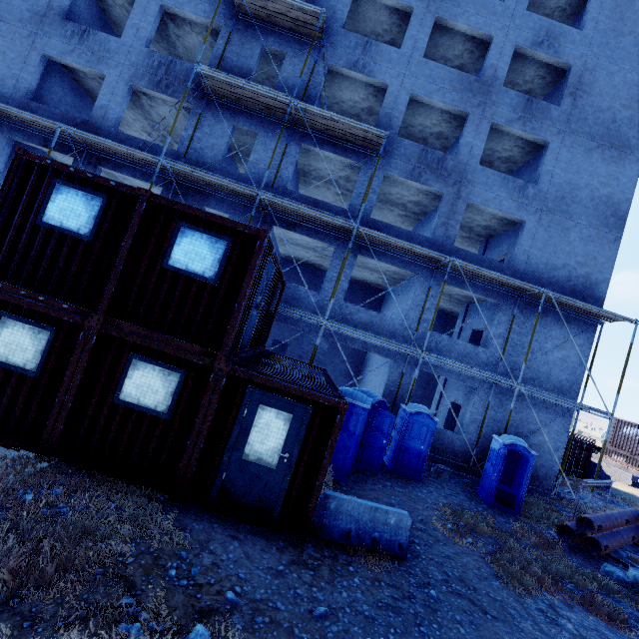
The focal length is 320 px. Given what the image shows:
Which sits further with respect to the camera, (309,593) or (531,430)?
(531,430)

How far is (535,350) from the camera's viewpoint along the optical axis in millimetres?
14453

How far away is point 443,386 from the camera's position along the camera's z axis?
18062mm

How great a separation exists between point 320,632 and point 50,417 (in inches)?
219

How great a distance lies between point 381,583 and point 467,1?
22.6 meters

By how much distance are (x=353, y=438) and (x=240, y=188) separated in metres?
10.00

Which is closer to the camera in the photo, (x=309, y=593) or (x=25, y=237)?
(x=309, y=593)

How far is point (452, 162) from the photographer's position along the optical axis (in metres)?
14.7

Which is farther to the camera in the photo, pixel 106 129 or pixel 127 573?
pixel 106 129

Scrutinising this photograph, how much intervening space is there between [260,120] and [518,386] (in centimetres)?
1576

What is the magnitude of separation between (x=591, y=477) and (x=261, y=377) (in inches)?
1028

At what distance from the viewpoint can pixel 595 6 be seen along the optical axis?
15.4 meters

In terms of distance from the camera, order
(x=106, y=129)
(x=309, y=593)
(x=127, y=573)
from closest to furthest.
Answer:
(x=127, y=573) < (x=309, y=593) < (x=106, y=129)

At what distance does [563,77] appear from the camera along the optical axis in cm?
1638

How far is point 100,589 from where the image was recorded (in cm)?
374

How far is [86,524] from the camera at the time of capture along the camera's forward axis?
14.9 feet

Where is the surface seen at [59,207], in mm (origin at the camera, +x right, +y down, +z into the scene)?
(-4865, -2101, 5977)

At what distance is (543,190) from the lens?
1484cm

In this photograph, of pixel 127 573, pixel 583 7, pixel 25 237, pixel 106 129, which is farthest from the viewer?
pixel 583 7

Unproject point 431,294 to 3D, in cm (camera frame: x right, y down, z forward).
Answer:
(505, -114, 1436)

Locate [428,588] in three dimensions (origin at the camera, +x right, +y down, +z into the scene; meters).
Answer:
(1.94, 4.77, 5.66)

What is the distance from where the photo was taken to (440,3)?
15055 mm

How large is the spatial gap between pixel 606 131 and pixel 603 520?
54.9 ft
